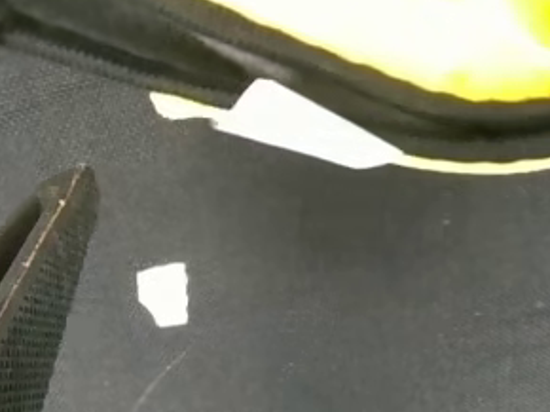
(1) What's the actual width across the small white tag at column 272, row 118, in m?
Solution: 0.016 m
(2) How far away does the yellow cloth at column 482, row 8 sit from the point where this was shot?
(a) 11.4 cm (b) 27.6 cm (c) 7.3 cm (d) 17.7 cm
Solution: (d) 17.7 cm
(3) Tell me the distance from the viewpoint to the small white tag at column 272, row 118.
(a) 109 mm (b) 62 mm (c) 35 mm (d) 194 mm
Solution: (d) 194 mm
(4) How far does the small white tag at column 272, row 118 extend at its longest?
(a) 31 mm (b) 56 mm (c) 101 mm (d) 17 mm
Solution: (b) 56 mm
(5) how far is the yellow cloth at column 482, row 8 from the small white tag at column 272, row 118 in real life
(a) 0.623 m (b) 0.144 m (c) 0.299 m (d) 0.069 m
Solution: (d) 0.069 m
